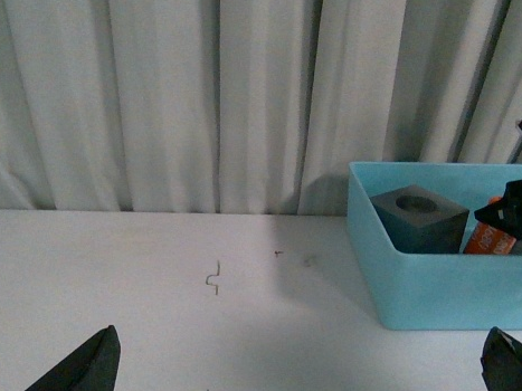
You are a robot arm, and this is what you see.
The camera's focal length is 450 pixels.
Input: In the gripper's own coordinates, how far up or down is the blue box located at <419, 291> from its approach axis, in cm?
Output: Down: 19.7 cm
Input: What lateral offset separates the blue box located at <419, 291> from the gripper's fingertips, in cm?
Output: Right: 15.9 cm
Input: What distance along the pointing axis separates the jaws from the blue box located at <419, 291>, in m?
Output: About 0.280 m
